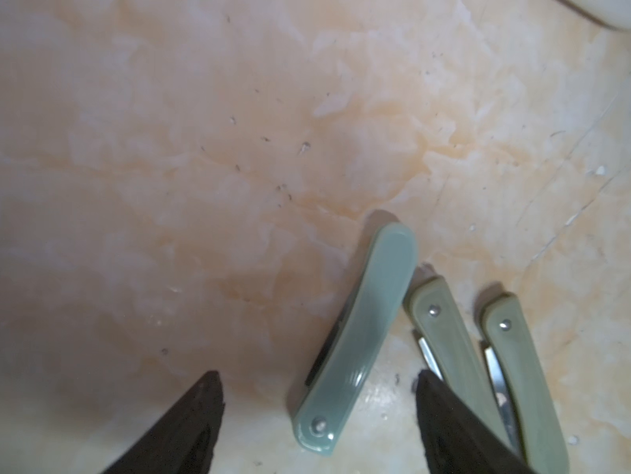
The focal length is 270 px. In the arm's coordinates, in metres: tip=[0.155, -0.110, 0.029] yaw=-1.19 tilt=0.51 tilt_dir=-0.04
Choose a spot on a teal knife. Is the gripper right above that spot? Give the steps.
Teal knife: at (356, 336)
Where the gripper would land: (305, 353)
Gap right in the image ≈ 0.021 m
Gap up in the image ≈ 0.009 m
Image right, in the arm's axes = (cos(yaw), sin(yaw)) = (cos(-1.19), sin(-1.19)) = (0.372, -0.928)
Image up, in the arm's axes = (-sin(yaw), cos(yaw)) = (0.928, 0.372)
Move = gap right × image right + gap up × image up = 0.021 × (0.372, -0.928) + 0.009 × (0.928, 0.372) = (0.016, -0.016) m
New position = tip + move = (0.155, -0.110) + (0.016, -0.016) = (0.171, -0.126) m
Distance to move = √(0.016² + (-0.016)²) = 0.023 m
Lined up (within 0.02 m)? 0.023 ≥ 0.02, so no
